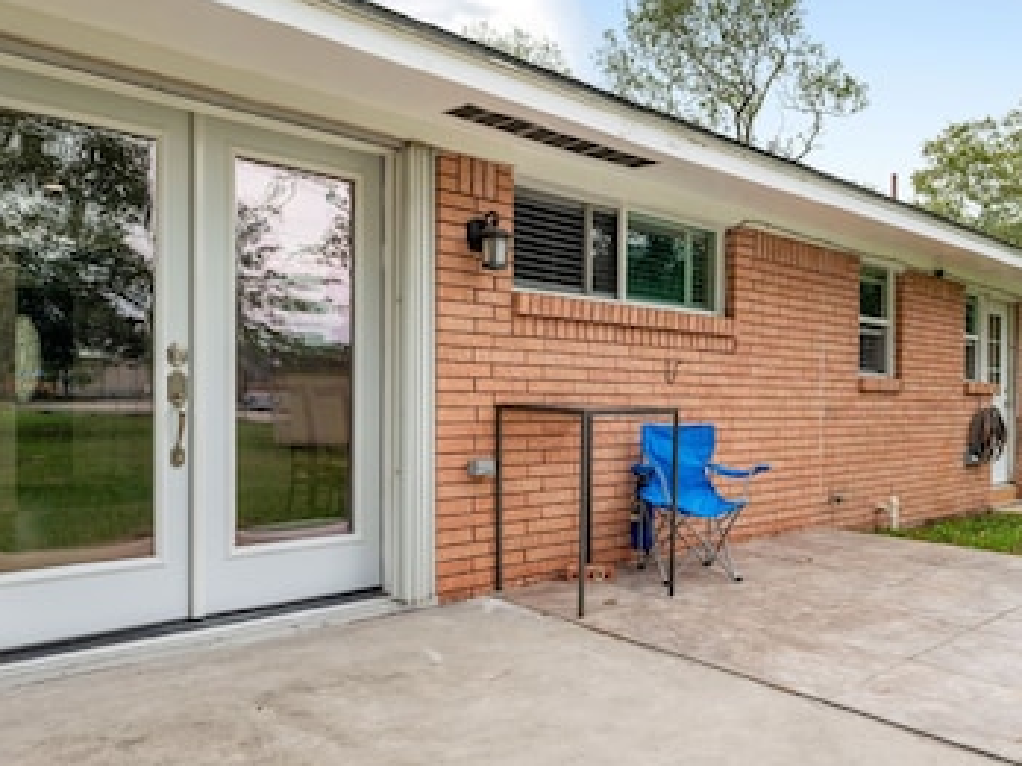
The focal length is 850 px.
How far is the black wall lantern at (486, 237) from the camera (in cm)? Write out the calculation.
Edge pixels: (488, 211), (488, 270)
Real size ≈ 29.3 cm
Apparent size = 270 − 211 = 59 px
Depth = focal length × real size ÷ apparent size = 850 × 29.3 ÷ 59 = 422.1 cm
